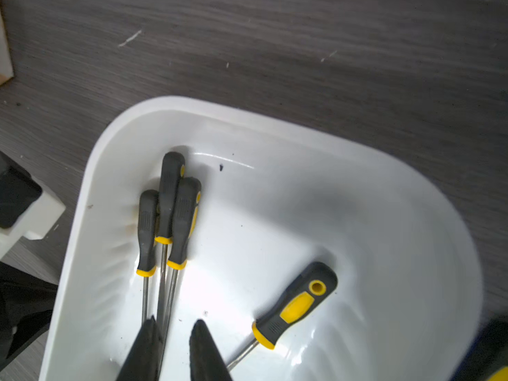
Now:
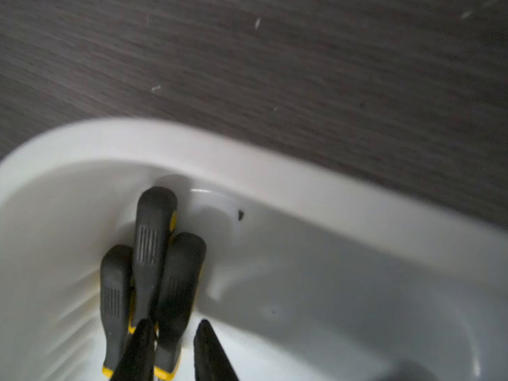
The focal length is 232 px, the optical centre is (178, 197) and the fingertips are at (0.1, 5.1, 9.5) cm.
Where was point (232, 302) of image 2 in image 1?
[216, 223]
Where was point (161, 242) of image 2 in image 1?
[175, 181]
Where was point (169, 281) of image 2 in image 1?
[180, 202]
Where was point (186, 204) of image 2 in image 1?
[190, 162]
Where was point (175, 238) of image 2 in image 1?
[183, 179]
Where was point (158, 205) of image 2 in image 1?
[174, 159]
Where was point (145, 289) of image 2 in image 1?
[164, 210]
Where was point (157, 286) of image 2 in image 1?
[173, 209]
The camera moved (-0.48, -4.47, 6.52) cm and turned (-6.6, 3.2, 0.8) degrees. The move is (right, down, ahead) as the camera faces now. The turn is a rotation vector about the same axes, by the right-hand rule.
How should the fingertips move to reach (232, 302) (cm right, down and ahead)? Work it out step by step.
In image 1: (216, 223)
Lens distortion: small
With the camera's turn undone = (216, 223) rotated by (6.6, -3.2, -0.8) degrees = (203, 196)
Disparity in y = 196 - 302 = -106 px
Pixels from centre = 196 - 197 = -1 px
Depth = (focal length · move down - pixels from centre · move ahead) / disparity = (232 · (-4.47) - (-1) · 6.52) / (-106) = (-1037.04 - (-6.52)) / (-106) = -1030.52 / (-106) = 9.7 cm
Right of the camera ≈ 2.2 cm
Down from the camera ≈ 4.1 cm
From the fingertips = (right, down, depth) - fingertips = (2.2, 4.1, 9.7) - (0.1, 5.1, 9.5) = (2.1, -1.0, 0.2) cm
Would closing now pinch that exact spot? maybe
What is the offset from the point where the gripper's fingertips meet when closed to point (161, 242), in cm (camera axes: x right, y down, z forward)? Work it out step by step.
In image 1: (175, 181)
Lens distortion: small
With the camera's turn undone = (175, 181) rotated by (6.6, -3.2, -0.8) degrees = (161, 154)
Disparity in y = 154 - 242 = -88 px
Pixels from centre = 154 - 197 = -43 px
Depth = (focal length · move down - pixels from centre · move ahead) / disparity = (232 · (-4.47) - (-43) · 6.52) / (-88) = (-1037.04 - (-280.36)) / (-88) = -756.68 / (-88) = 8.6 cm
Right of the camera ≈ -0.6 cm
Down from the camera ≈ 1.5 cm
From the fingertips = (right, down, depth) - fingertips = (-0.6, 1.5, 8.6) - (0.1, 5.1, 9.5) = (-0.7, -3.6, -0.9) cm
Would closing now pinch that exact spot? no
